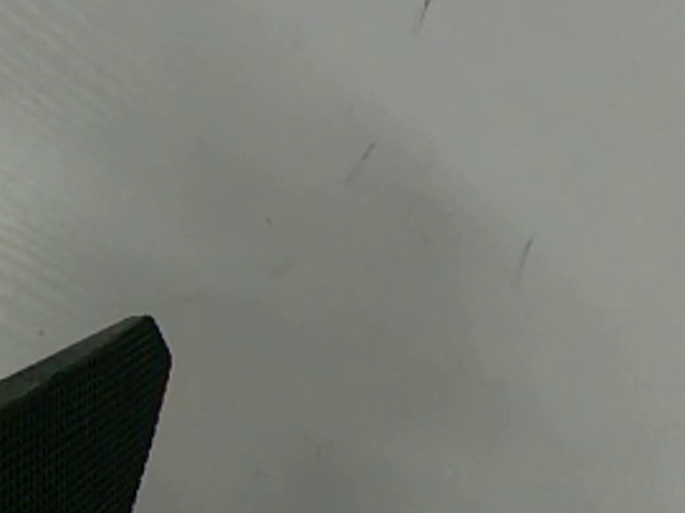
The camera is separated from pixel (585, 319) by 328 mm.
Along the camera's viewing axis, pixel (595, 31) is 342 mm out.
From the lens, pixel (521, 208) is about 323 mm away.
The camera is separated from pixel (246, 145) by 288 mm.
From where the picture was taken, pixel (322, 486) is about 287 mm away.
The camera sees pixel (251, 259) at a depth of 286 mm.
